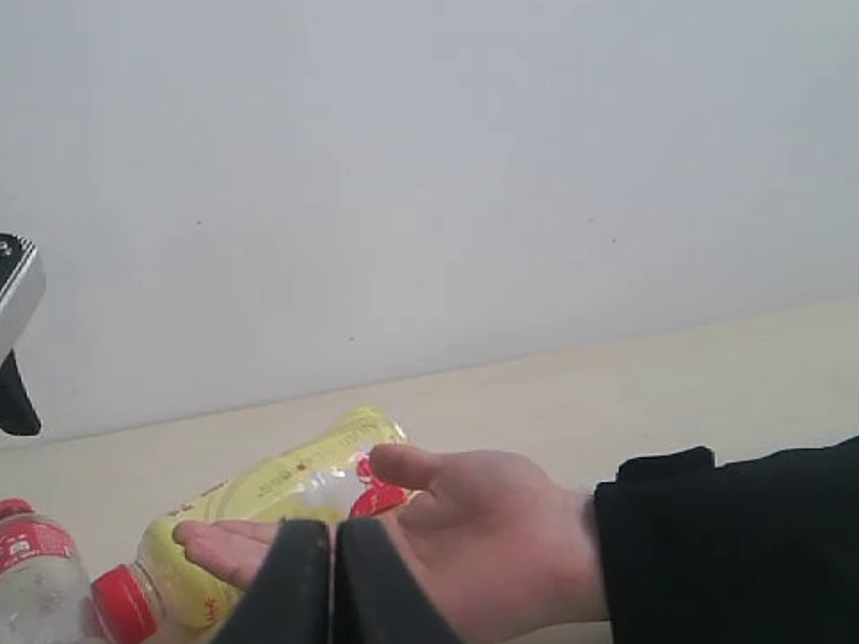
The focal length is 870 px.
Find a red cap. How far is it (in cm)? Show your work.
Pixel: (127, 614)
Endpoints: (106, 574), (140, 641)
Span in the image = √((140 − 106)² + (641 − 574)²) = 75 px
True span ≈ 3.9 cm
Depth = focal length × true span / span in the image = 870 × 3.9 / 75 = 45.2 cm
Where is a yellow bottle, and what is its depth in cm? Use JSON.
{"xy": [321, 481], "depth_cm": 50.2}
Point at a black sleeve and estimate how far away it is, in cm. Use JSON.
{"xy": [751, 570], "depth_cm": 28.8}
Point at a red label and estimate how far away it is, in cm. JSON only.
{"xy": [16, 541], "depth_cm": 50.1}
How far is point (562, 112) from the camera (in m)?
0.602
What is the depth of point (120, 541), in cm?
59.4
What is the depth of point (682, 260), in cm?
63.7
